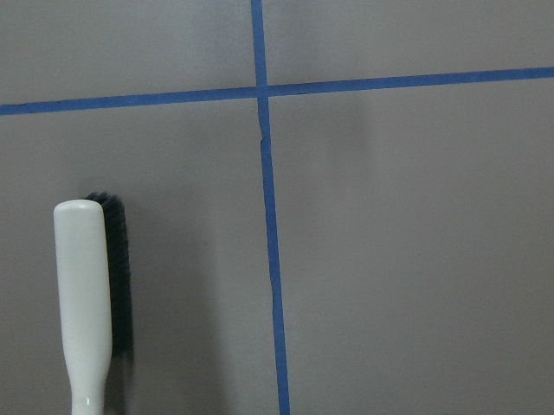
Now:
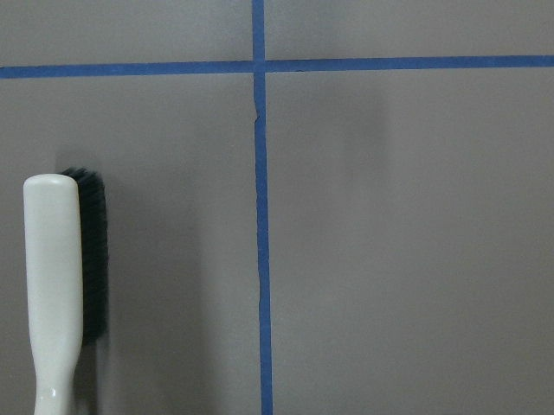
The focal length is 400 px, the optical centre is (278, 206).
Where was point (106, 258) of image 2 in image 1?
[128, 274]
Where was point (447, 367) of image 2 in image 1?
[450, 362]
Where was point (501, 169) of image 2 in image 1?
[490, 174]
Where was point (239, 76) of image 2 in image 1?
[244, 101]
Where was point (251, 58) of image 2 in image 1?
[254, 84]
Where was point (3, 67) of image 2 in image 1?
[26, 103]
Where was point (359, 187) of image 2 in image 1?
[360, 197]
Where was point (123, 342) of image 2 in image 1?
[147, 353]
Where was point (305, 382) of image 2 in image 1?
[319, 382]
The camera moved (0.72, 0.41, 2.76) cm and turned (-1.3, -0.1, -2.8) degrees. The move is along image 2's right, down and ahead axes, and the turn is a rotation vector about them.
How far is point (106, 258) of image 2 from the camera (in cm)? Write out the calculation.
In image 1: (128, 274)
Lens distortion: small
With the camera's turn undone = (128, 274) rotated by (1.3, 0.1, 2.8) degrees = (126, 257)
Parallax in x = 126 − 106 = 20 px
Pixels from centre = 126 − 278 = -152 px
Depth = (focal length × move right − pixels from centre × move ahead) ÷ parallax = (400 × 0.72 − (-152) × 2.76) ÷ 20 = (288 − (-419.52)) ÷ 20 = 707.52 ÷ 20 = 35.4 cm
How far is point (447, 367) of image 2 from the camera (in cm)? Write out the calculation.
In image 1: (450, 362)
Lens distortion: small
With the camera's turn undone = (450, 362) rotated by (1.3, 0.1, 2.8) degrees = (442, 360)
Parallax in y = 360 − 367 = -7 px, too small to triangulate
Depth by eye ≈ 35.9 cm
